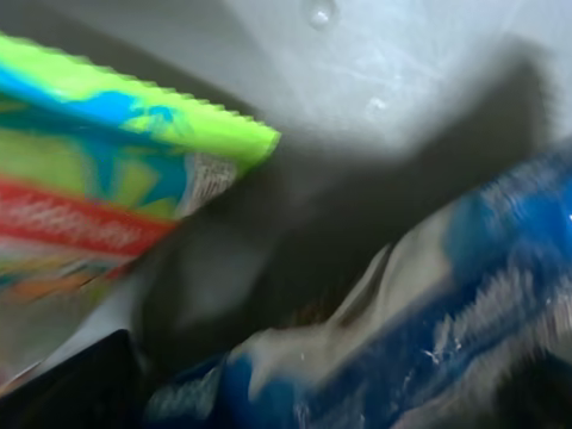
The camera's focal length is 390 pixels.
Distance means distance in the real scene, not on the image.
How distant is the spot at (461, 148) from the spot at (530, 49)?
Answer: 2.8cm
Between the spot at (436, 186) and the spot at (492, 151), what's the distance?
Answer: 1.6cm
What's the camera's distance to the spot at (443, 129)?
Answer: 9.4cm
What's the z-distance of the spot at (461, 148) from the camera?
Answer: 9.5cm
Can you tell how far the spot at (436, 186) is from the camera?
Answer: 9.8cm
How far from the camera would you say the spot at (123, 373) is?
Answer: 9.2cm
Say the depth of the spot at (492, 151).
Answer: 9.5cm
